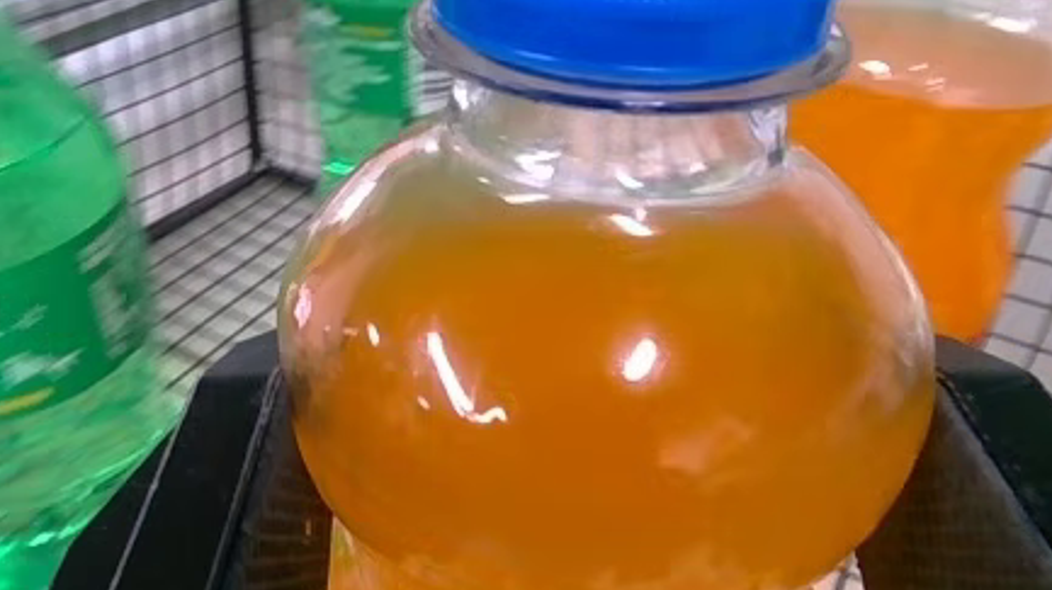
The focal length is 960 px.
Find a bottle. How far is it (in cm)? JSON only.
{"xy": [608, 348], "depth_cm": 6.6}
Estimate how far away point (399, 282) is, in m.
0.071
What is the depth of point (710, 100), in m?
0.064
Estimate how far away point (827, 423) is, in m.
0.067
